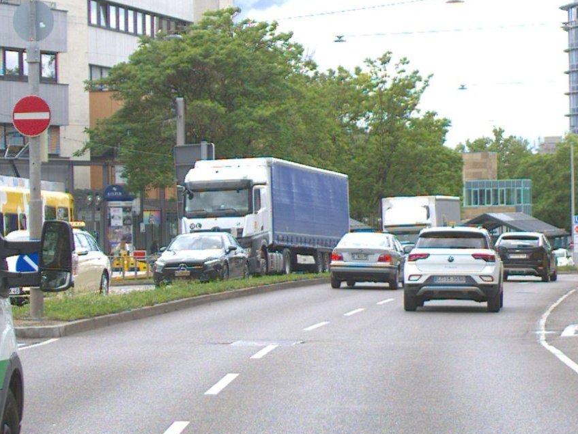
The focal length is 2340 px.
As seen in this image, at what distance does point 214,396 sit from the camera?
20.4 metres

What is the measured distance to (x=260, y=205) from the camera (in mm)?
75648

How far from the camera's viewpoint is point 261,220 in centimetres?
7558

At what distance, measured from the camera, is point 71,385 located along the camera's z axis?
21402 mm

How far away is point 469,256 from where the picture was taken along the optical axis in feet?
138

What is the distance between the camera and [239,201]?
7579cm

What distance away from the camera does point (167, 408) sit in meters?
19.0

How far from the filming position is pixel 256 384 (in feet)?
71.3

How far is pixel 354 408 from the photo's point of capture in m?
19.1
